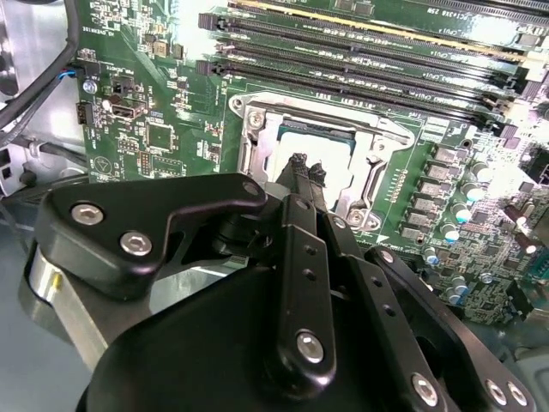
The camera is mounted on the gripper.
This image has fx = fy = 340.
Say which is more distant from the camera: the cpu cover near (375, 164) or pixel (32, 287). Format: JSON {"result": "cpu cover near (375, 164)"}
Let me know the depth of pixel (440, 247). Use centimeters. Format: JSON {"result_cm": 21.4}
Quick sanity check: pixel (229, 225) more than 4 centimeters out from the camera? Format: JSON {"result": true}
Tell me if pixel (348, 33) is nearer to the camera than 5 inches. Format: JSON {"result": false}
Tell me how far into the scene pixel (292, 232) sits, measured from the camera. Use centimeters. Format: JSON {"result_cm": 9.6}
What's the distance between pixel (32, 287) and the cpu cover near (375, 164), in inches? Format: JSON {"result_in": 6.5}
